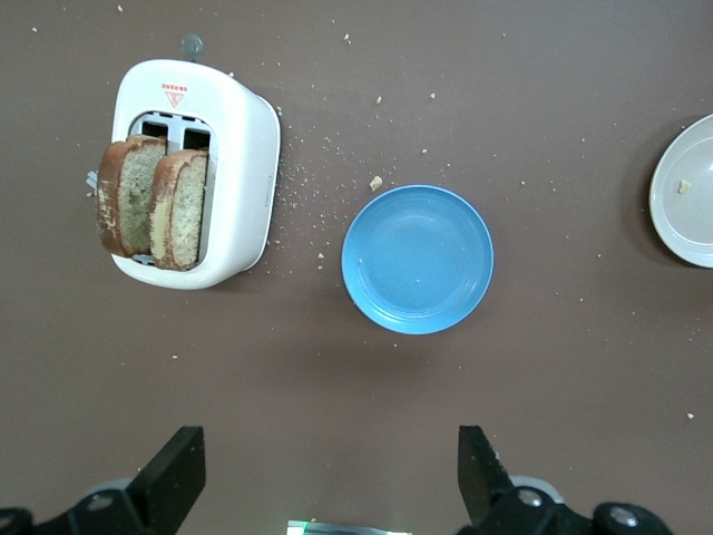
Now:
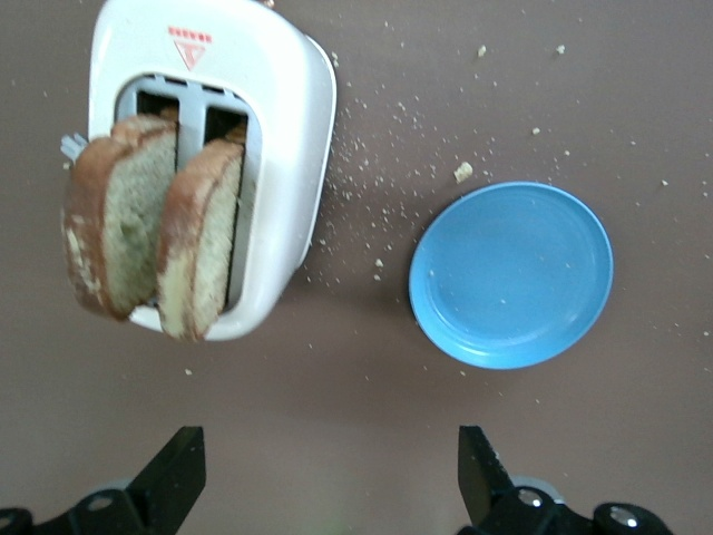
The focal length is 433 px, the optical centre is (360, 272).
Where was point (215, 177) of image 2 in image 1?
[186, 161]
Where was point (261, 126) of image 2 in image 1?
[218, 139]
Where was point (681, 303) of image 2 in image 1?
[556, 275]
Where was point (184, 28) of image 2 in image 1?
[171, 84]
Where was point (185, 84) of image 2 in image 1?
[171, 116]
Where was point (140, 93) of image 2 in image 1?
[144, 123]
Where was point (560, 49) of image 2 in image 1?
[432, 95]
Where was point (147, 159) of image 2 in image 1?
[146, 156]
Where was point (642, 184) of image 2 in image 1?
[507, 185]
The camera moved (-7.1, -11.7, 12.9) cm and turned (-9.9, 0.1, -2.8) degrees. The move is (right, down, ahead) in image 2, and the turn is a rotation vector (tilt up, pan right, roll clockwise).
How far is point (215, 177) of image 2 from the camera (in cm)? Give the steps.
In image 1: (186, 161)
Lens distortion: small
Corrected for the turn = (186, 161) rotated by (9.9, -0.1, 2.8) degrees = (182, 67)
Parallax in y = 67 − 177 = -110 px
Pixels from centre = 67 − 272 = -205 px
Depth = (focal length × move down − pixels from centre × move ahead) ÷ parallax = (433 × (-11.7) − (-205) × 12.9) ÷ (-110) = (-5066.1 − (-2644.5)) ÷ (-110) = -2421.6 ÷ (-110) = 22.0 cm
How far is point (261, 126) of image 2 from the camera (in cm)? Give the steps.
In image 1: (218, 139)
Lens distortion: small
Corrected for the turn = (218, 139) rotated by (9.9, -0.1, 2.8) degrees = (216, 44)
Parallax in y = 44 − 126 = -82 px
Pixels from centre = 44 − 272 = -228 px
Depth = (focal length × move down − pixels from centre × move ahead) ÷ parallax = (433 × (-11.7) − (-228) × 12.9) ÷ (-82) = (-5066.1 − (-2941.2)) ÷ (-82) = -2124.9 ÷ (-82) = 25.9 cm
